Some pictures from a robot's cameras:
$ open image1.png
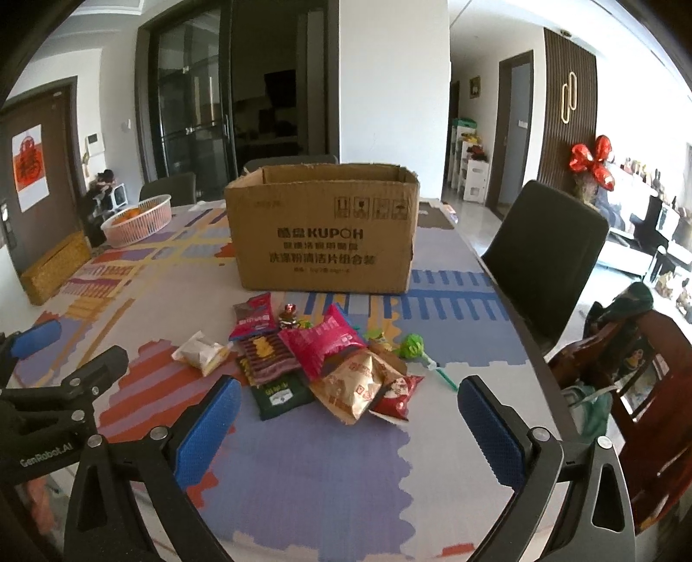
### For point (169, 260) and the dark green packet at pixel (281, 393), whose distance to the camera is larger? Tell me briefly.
Looks like point (169, 260).

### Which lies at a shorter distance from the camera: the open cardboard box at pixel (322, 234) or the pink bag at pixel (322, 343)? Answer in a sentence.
The pink bag is nearer.

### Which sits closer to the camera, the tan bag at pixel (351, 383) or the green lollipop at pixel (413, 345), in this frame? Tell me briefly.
The tan bag, I think.

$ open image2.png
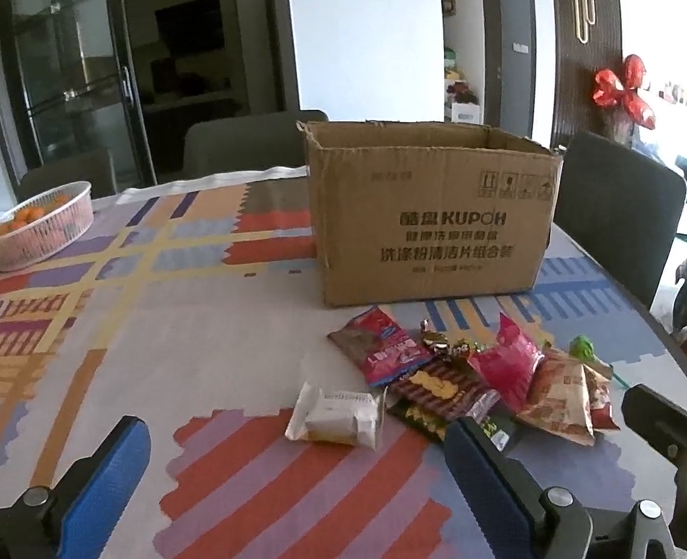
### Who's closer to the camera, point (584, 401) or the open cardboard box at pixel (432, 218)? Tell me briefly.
Should be point (584, 401).

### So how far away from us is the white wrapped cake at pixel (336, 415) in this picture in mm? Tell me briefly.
221 millimetres.

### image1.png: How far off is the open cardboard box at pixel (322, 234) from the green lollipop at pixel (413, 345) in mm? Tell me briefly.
Just about 161 millimetres.

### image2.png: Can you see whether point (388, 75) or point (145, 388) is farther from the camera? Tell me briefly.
Point (388, 75), by depth.

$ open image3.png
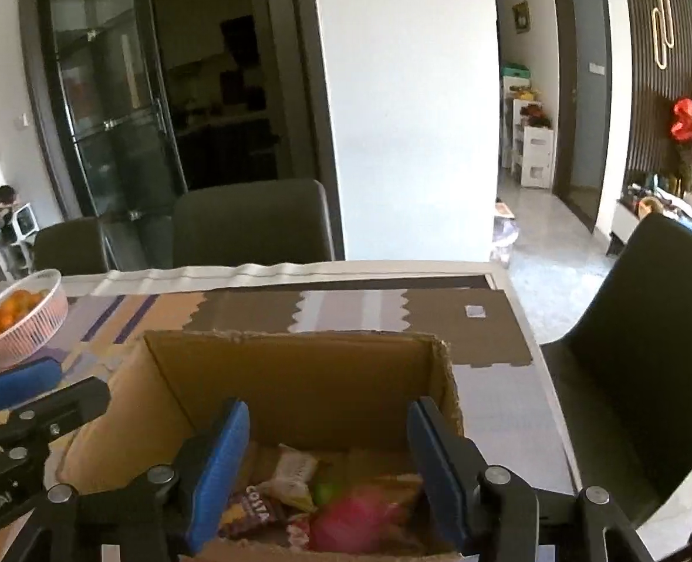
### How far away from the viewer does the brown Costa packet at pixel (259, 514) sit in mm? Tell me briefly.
Looks like 240 millimetres.

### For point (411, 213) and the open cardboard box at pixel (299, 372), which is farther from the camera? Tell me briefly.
point (411, 213)

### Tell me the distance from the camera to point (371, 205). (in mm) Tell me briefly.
1345 millimetres, roughly.

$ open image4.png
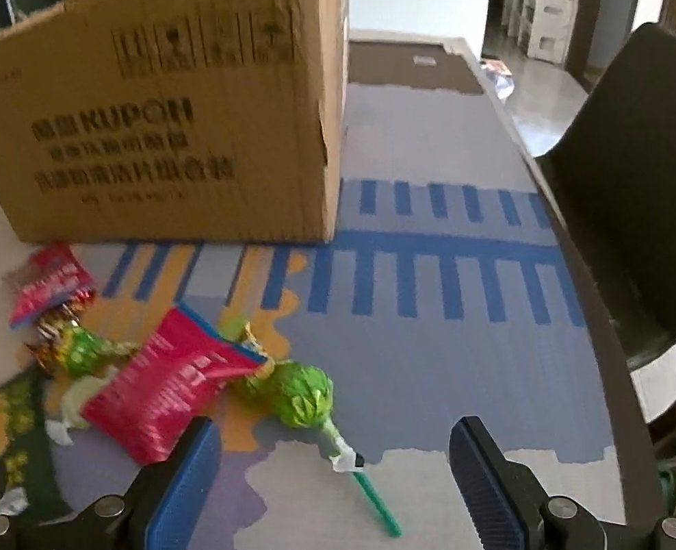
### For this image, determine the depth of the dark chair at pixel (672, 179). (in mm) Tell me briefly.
Depth: 438 millimetres.

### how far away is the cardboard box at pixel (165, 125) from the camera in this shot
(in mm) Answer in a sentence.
It's roughly 180 millimetres from the lens.

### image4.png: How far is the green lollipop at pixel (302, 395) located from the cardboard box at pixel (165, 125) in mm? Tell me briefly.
Roughly 138 millimetres.

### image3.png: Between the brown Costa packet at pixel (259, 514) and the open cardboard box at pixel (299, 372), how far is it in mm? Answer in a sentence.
I get 125 millimetres.

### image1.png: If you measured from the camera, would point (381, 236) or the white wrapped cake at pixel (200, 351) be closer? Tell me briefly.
Should be the white wrapped cake at pixel (200, 351).

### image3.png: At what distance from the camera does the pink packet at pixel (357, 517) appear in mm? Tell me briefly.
Roughly 220 millimetres.

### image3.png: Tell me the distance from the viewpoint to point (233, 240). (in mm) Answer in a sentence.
The camera is 744 millimetres from point (233, 240).

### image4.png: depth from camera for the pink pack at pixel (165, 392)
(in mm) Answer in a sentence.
That's 144 millimetres.

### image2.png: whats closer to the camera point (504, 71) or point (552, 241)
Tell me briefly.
Should be point (552, 241).

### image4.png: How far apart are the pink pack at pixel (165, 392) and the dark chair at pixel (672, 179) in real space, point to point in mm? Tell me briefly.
Around 630 millimetres.

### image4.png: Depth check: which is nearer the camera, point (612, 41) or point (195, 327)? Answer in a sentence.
It looks like point (195, 327) is nearer.

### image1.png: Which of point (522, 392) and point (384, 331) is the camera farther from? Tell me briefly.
Looks like point (384, 331).

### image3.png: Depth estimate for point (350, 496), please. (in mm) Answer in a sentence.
Point (350, 496) sits about 238 millimetres away.

